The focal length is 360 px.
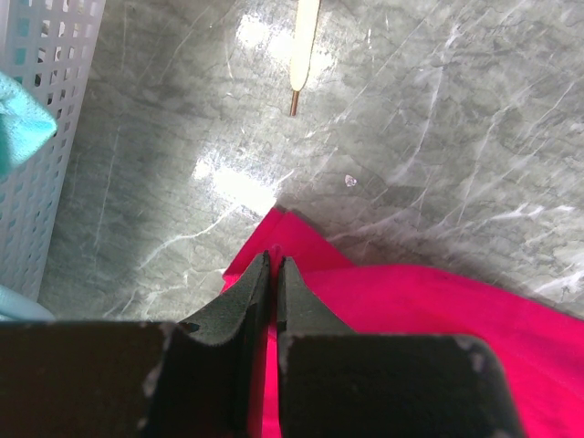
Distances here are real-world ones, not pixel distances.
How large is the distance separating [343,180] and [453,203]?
6.5 centimetres

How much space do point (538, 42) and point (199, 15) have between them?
17.1 centimetres

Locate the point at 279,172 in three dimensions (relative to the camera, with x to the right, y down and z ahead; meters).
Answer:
(-0.007, -0.029, 0.212)

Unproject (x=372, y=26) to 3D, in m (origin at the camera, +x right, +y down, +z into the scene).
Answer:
(0.041, -0.099, 0.179)

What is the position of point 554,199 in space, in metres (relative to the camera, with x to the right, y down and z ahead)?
(0.146, -0.012, 0.196)

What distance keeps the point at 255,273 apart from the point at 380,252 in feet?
0.399

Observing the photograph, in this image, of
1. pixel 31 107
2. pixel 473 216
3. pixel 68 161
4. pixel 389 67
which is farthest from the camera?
pixel 68 161

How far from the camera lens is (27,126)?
0.110 metres

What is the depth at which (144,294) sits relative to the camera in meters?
0.258

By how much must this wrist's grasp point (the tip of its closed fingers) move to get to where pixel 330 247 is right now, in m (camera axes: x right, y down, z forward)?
(0.031, -0.001, 0.074)

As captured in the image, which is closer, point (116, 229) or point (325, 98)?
point (325, 98)

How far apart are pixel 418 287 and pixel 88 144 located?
226 mm

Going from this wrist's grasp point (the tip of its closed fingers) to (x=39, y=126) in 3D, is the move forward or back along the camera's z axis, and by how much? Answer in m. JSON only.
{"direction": "back", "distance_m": 0.040}

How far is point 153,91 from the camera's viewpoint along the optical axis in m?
0.206

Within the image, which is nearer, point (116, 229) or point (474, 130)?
point (474, 130)

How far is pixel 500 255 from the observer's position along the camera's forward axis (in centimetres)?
21.1

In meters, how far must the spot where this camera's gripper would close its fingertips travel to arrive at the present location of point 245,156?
0.087

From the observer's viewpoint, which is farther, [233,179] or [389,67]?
[233,179]

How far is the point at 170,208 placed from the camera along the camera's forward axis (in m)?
0.231

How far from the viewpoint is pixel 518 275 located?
21.4 cm

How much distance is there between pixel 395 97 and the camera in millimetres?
189

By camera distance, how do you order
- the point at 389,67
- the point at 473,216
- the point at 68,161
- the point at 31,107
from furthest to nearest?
the point at 68,161 → the point at 473,216 → the point at 389,67 → the point at 31,107

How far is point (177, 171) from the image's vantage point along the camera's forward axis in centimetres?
22.1

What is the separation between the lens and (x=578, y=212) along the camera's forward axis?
0.196 meters

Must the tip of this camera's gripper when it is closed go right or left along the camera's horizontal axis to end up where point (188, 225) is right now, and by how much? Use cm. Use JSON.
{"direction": "left", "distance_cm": 6.1}

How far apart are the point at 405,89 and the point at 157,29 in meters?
0.138

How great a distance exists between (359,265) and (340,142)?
0.256ft
